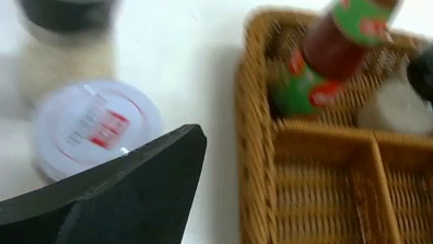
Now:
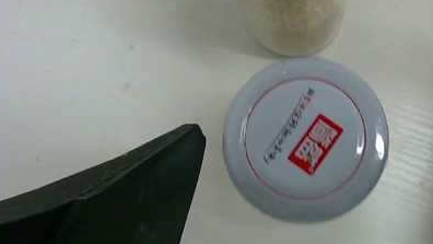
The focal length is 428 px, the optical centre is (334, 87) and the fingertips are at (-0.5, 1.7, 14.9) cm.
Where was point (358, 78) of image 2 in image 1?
[135, 91]
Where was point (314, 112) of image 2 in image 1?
[106, 110]
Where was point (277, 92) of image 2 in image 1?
[73, 102]
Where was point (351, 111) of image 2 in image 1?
[133, 109]
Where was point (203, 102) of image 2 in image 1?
out of view
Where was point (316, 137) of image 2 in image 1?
[109, 125]
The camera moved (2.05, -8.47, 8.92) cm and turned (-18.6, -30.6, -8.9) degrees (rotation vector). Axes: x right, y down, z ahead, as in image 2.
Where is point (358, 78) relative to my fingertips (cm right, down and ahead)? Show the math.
Same point in image 1: (135, 91)
Lens distortion: small
Without the rotation = (135, 91) rotated by (18.6, 30.6, 8.9) degrees = (386, -62)
Parallax in y = -62 - 78 = -140 px
Pixels from centre = -62 - 87 = -149 px
Depth = (focal length * move down - pixels from centre * move ahead) / parallax = (428 * (-8.47) - (-149) * 8.92) / (-140) = (-3625.16 - (-1329.08)) / (-140) = -2296.08 / (-140) = 16.4 cm
Right of the camera = (x - centre x) * depth / focal length = (358 - 334) * 16.4 / 428 = 0.9 cm
Down from the camera = (y - centre y) * depth / focal length = (78 - 87) * 16.4 / 428 = -0.3 cm
Offset = (right, down, depth) - fingertips = (0.9, -0.3, 16.4) - (-0.5, 1.7, 14.9) = (1.4, -2.0, 1.5) cm
Between the fingers? no
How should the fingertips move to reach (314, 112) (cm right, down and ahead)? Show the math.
Same point in image 1: (106, 110)
Lens distortion: small
Without the rotation = (106, 110) rotated by (18.6, 30.6, 8.9) degrees = (360, -45)
Parallax in y = -45 - 112 = -157 px
Pixels from centre = -45 - 87 = -132 px
Depth = (focal length * move down - pixels from centre * move ahead) / parallax = (428 * (-8.47) - (-132) * 8.92) / (-157) = (-3625.16 - (-1177.44)) / (-157) = -2447.72 / (-157) = 15.6 cm
Right of the camera = (x - centre x) * depth / focal length = (314 - 334) * 15.6 / 428 = -0.7 cm
Down from the camera = (y - centre y) * depth / focal length = (112 - 87) * 15.6 / 428 = 0.9 cm
Offset = (right, down, depth) - fingertips = (-0.7, 0.9, 15.6) - (-0.5, 1.7, 14.9) = (-0.2, -0.8, 0.7) cm
Between the fingers? maybe
